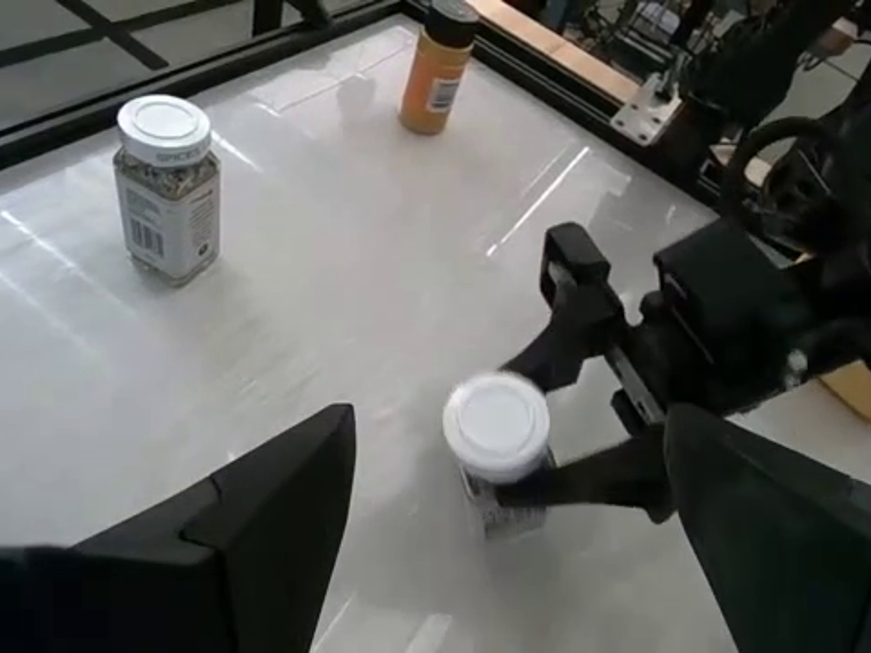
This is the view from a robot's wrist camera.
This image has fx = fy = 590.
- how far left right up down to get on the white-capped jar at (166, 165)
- I'd say 16.6 cm left and 3.3 cm up.
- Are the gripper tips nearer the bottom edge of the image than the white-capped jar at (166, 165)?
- Yes.
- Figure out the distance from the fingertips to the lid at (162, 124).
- Around 28.7 cm to the lid at (162, 124).
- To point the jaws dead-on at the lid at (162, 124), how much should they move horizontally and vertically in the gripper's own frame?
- Move 16.8 cm left and 5.3 cm up.
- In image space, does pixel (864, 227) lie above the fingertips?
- Yes.
